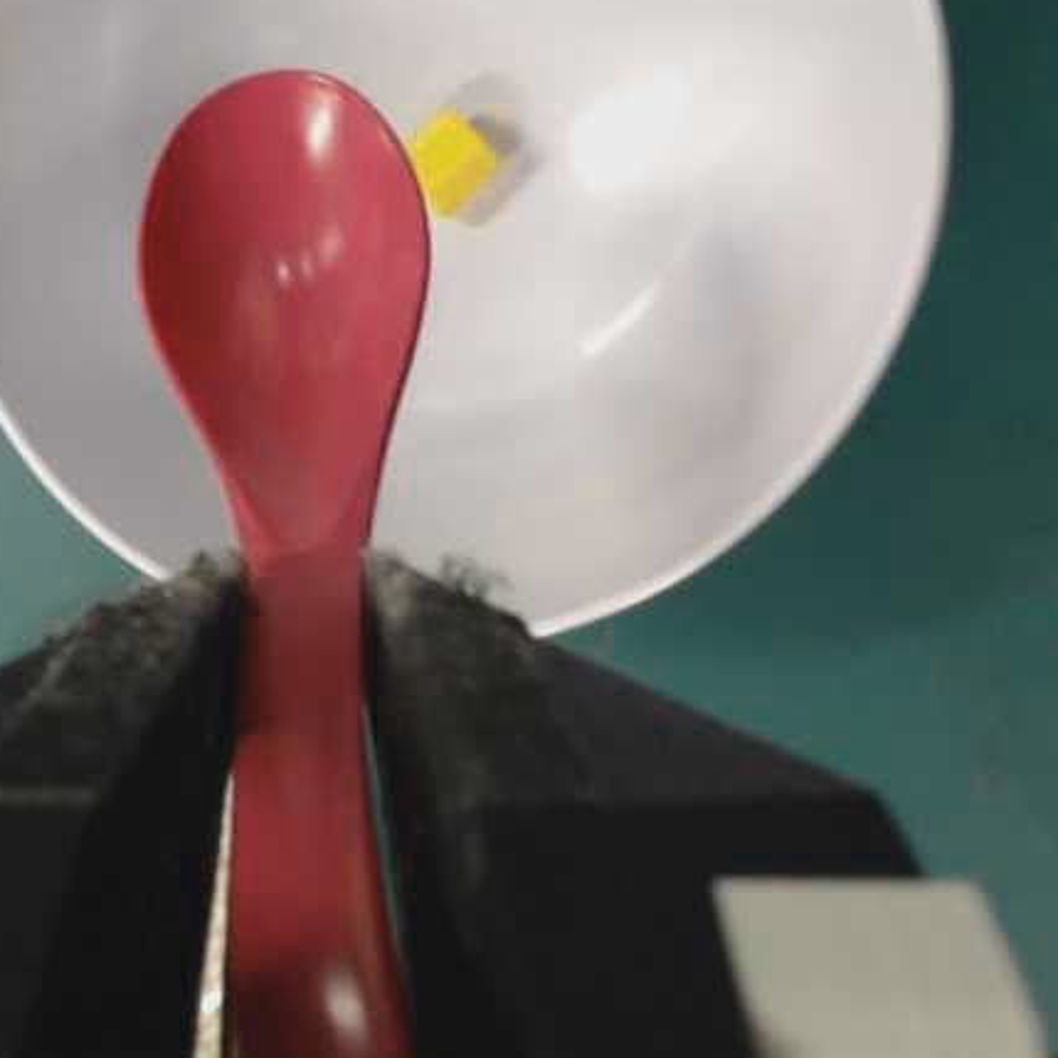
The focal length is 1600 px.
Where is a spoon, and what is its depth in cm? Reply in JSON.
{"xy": [270, 393], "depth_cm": 16.6}
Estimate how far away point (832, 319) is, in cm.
22.3
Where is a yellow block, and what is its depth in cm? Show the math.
Location: (455, 159)
Endpoints: (421, 128), (473, 191)
Apparent size = sqrt((473 - 421)**2 + (191 - 128)**2) = 82 px
Actual size ~ 1.4 cm
Depth = focal length * actual size / apparent size = 1600 * 1.4 / 82 = 27.3 cm
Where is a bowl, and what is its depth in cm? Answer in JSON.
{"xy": [674, 289], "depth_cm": 26.0}
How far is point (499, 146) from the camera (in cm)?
27.6
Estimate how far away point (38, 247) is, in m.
0.248
